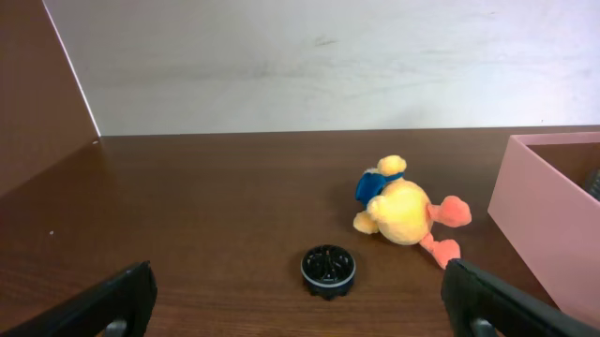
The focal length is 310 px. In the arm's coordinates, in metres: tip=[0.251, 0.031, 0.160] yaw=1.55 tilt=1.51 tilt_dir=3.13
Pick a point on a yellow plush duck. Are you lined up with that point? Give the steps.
Yellow plush duck: at (400, 214)
Where the gripper would land if lowered straight down: below the picture
Gap right in the picture ≈ 0.092 m
Gap up in the picture ≈ 0.177 m
Picture right, in the arm's axes = (cos(yaw), sin(yaw)) = (cos(1.55), sin(1.55)) = (0.021, 1.000)
Picture up, in the arm's axes = (-sin(yaw), cos(yaw)) = (-1.000, 0.021)
Move = gap right · picture right + gap up · picture up = 0.092 · (0.021, 1.000) + 0.177 · (-1.000, 0.021) = (-0.175, 0.096) m
Goal = tip + move = (0.251, 0.031) + (-0.175, 0.096) = (0.076, 0.127) m
Distance to move = √((-0.175)² + 0.096²) = 0.200 m
Lined up (within 0.02 m)? 0.200 ≥ 0.02, so no
